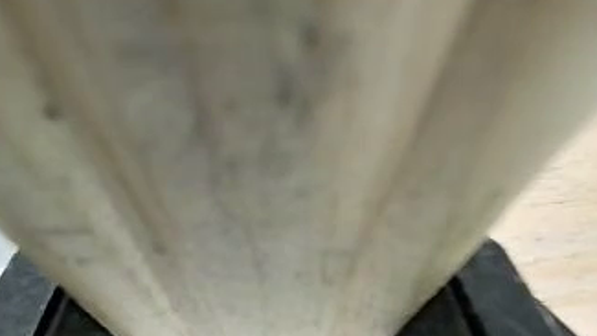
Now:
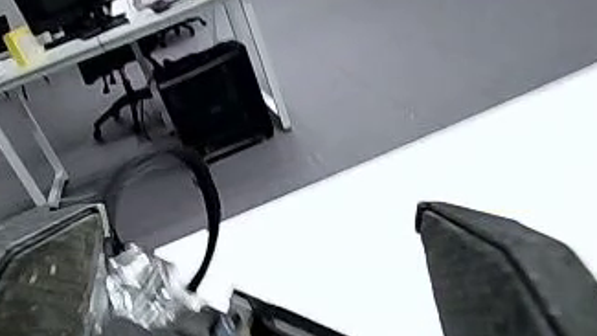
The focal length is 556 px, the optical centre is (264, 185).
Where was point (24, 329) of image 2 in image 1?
on the gripper
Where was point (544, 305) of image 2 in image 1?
on the gripper
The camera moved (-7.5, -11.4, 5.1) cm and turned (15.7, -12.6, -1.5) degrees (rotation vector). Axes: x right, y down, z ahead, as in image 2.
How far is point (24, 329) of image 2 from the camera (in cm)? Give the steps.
In image 1: it moves with the camera, so can't triangulate
Depth ≈ 7.3 cm
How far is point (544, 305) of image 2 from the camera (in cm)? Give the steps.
In image 1: it moves with the camera, so can't triangulate
Depth ≈ 6.3 cm
